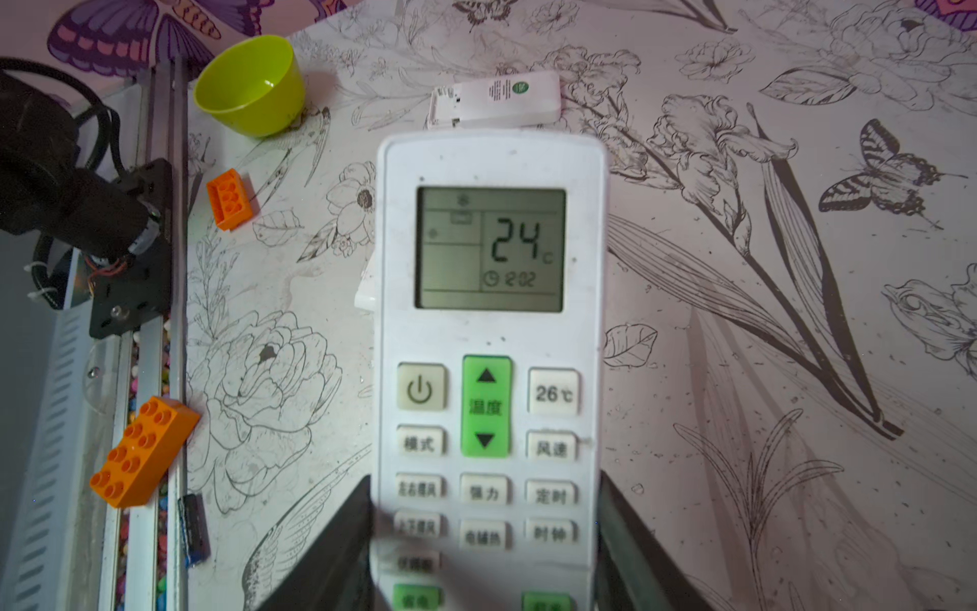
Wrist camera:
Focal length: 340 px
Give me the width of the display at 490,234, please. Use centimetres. About 3.4 cm, judging by the image.
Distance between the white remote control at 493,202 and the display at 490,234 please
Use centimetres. Somewhere around 0.7 cm.
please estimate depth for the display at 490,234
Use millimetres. I'd say 81 mm.
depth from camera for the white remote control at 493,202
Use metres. It's roughly 0.081 m from the lens.
